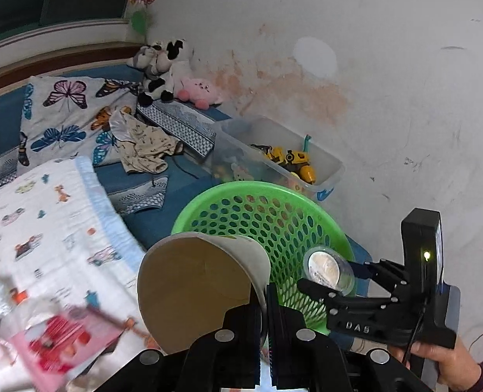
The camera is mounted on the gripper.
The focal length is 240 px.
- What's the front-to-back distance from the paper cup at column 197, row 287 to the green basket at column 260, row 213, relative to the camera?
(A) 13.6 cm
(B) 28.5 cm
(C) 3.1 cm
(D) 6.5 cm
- B
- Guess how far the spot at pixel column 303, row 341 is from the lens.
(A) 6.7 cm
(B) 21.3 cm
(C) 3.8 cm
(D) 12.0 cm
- A
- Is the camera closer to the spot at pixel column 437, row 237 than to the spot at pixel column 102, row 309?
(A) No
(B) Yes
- B
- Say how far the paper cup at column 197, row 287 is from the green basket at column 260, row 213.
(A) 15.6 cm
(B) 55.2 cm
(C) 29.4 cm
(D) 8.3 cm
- C
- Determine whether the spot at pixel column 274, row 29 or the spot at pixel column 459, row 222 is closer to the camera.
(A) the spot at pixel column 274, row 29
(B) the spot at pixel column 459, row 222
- B
